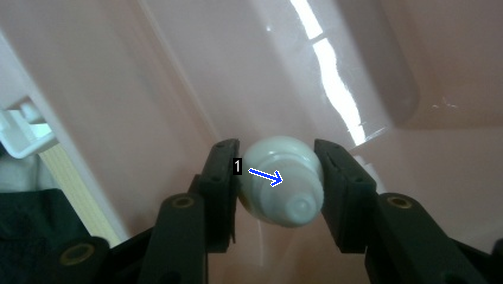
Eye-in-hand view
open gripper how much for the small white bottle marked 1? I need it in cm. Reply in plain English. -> Approximately 2.6 centimetres.
